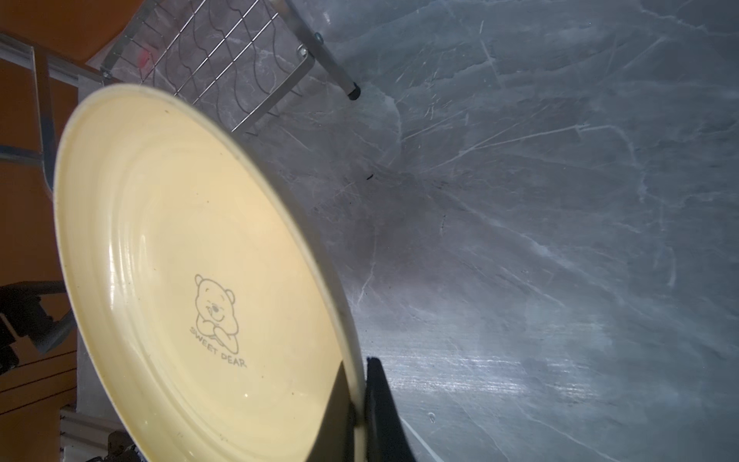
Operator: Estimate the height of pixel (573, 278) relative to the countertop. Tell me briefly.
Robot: Its height is 0 millimeters.
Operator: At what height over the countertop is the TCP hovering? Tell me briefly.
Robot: The tips are 175 millimeters up.
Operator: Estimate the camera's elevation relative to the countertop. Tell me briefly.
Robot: The camera is at 264 millimeters.
